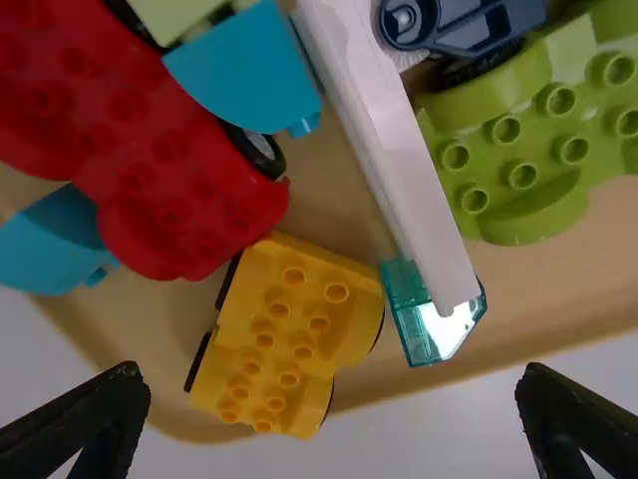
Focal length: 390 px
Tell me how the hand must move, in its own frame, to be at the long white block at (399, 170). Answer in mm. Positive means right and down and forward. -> (20, -42, 39)
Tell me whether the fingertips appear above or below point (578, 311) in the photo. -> below
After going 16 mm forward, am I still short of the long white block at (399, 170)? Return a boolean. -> true
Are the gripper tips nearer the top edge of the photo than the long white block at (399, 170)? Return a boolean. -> false
